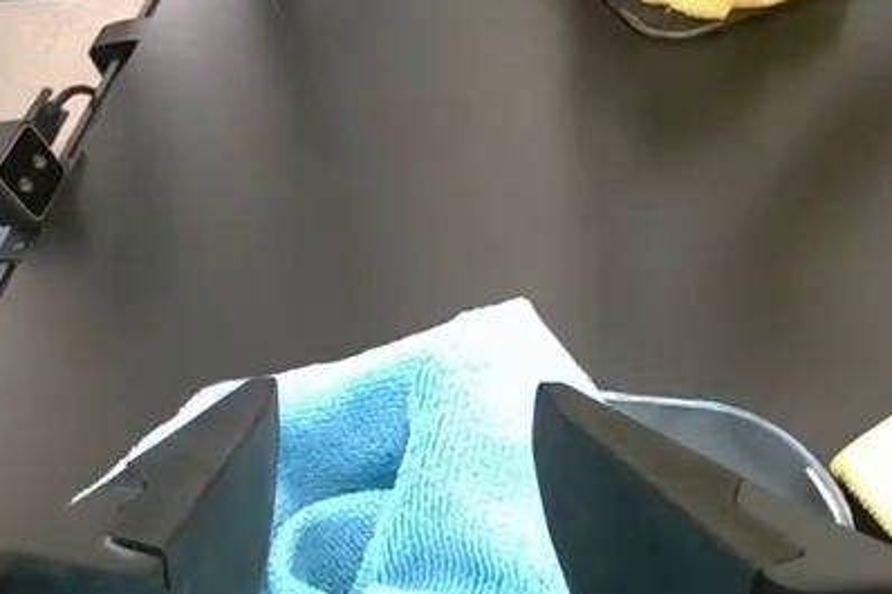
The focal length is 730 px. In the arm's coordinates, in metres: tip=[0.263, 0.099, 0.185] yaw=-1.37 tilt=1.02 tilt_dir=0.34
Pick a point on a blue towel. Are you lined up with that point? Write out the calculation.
Blue towel: at (413, 592)
Where the gripper would land, going straight down: (453, 527)
Error right in the picture ≈ -0.010 m
Error up in the picture ≈ -0.011 m
Picture right, in the arm's axes = (cos(yaw), sin(yaw)) = (cos(-1.37), sin(-1.37)) = (0.199, -0.980)
Picture up, in the arm's axes = (-sin(yaw), cos(yaw)) = (0.980, 0.199)
Move = error right × picture right + error up × picture up = -0.010 × (0.199, -0.980) + (-0.011) × (0.980, 0.199) = (-0.013, 0.008) m
Goal = tip + move = (0.263, 0.099) + (-0.013, 0.008) = (0.250, 0.107) m
Length of the move = √((-0.013)² + 0.008²) = 0.015 m
Lined up (within 0.02 m)? 0.015 < 0.02, so yes
